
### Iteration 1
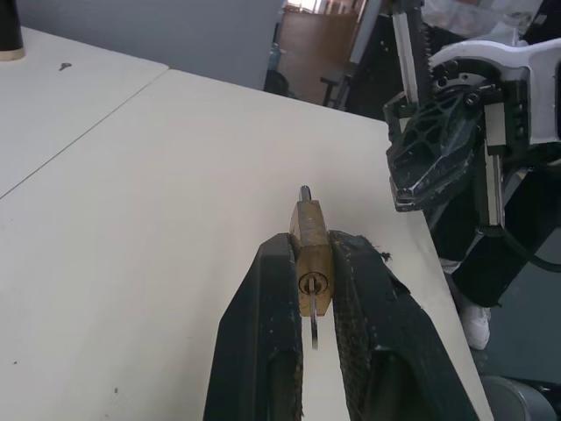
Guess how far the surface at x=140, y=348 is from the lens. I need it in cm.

20.3 centimeters

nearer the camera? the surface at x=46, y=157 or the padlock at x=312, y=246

the padlock at x=312, y=246

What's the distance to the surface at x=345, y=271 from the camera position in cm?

7.8 centimeters

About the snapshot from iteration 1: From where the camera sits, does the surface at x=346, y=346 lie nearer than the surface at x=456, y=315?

yes

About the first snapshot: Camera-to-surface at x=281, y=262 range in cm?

7.9 centimeters


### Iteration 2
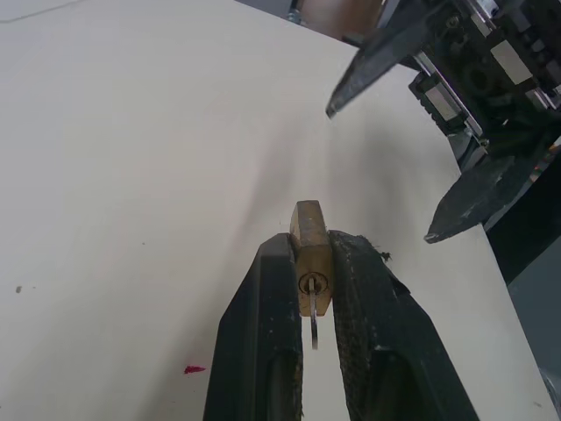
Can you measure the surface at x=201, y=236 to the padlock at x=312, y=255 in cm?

8.8 centimeters

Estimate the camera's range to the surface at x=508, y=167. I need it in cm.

13.9 centimeters

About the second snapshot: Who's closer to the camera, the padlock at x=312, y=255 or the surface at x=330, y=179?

the padlock at x=312, y=255

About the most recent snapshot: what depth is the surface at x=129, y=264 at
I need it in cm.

14.4 centimeters

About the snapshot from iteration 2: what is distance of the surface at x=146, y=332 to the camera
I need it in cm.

12.7 centimeters

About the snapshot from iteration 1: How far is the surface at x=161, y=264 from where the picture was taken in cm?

25.1 centimeters

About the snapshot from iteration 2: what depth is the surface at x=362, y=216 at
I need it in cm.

21.5 centimeters

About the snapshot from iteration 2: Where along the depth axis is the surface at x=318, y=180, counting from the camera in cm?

22.8 centimeters

